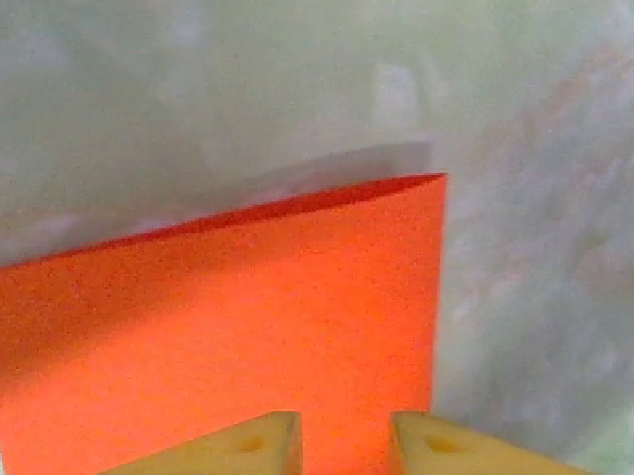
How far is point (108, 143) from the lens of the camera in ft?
0.342

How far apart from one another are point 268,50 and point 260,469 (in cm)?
7.6

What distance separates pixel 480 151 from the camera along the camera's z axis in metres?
0.163

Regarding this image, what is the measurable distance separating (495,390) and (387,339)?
2.49 inches

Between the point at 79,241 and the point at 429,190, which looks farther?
the point at 429,190

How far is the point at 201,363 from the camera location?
0.124m

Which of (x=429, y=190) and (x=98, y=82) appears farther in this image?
(x=429, y=190)

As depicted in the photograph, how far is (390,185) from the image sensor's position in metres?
0.139

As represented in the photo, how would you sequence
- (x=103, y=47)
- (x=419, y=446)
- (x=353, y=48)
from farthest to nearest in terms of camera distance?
(x=353, y=48), (x=103, y=47), (x=419, y=446)

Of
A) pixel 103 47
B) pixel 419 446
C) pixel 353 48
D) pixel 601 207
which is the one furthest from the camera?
pixel 601 207

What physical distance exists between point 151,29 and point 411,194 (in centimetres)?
6.4

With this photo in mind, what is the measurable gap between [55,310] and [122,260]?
1.3 centimetres

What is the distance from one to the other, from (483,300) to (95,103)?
4.77 inches

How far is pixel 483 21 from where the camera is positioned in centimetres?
15.1

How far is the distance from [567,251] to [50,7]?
0.547 feet

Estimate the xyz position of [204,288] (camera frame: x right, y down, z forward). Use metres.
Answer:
(-0.021, 0.009, 0.120)

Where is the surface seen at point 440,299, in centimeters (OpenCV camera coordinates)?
(3.3, 1.6, 16.7)

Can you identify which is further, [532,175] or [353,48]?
[532,175]

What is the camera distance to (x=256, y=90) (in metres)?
0.118

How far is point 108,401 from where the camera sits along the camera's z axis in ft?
0.378

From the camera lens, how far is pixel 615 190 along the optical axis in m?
0.211

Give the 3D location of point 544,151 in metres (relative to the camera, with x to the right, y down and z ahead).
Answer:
(0.066, -0.025, 0.180)

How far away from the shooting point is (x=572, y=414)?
0.232 meters
